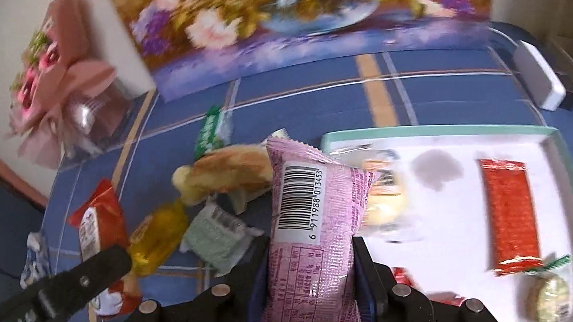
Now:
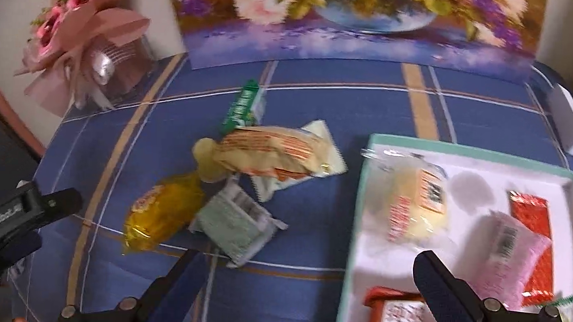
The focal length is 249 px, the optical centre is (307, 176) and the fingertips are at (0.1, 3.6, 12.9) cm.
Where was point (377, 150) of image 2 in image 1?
[331, 148]
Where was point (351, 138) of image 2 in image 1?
[313, 140]
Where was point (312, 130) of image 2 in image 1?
[274, 140]
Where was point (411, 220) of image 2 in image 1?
[367, 209]
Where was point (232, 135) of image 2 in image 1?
[200, 161]
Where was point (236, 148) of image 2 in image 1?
[205, 171]
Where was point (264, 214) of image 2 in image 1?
[239, 225]
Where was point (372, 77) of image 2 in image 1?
[327, 76]
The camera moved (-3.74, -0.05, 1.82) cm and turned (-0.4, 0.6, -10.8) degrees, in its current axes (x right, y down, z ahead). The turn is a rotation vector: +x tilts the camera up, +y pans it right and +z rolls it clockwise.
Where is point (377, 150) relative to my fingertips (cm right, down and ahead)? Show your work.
Same point in image 1: (331, 148)
Lens distortion: small
Without the rotation = (331, 148) rotated by (0.4, -0.6, 10.8) degrees = (333, 151)
Parallax in x = 333 - 377 = -44 px
Pixels from centre = 333 - 307 = 26 px
Depth = (focal length * move right - pixels from centre * move ahead) / parallax = (249 * (-3.74) - 26 * 1.82) / (-44) = (-931.26 - 47.32) / (-44) = -978.58 / (-44) = 22.2 cm
Right of the camera ~ 6.4 cm
Down from the camera ~ -2.4 cm
From the fingertips = (right, down, depth) - fingertips = (6.4, -2.4, 22.2) - (0.1, 3.6, 12.9) = (6.3, -6.0, 9.3) cm
Between the fingers? no
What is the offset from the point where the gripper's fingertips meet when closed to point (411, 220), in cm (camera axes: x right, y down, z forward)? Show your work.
Same point in image 1: (367, 209)
Lens distortion: too large to triangulate
Estimated depth ~ 15.6 cm
Right of the camera ~ 7.0 cm
Down from the camera ~ 3.0 cm
From the fingertips = (right, down, depth) - fingertips = (7.0, 3.0, 15.6) - (0.1, 3.6, 12.9) = (6.9, -0.6, 2.7) cm
Between the fingers? no
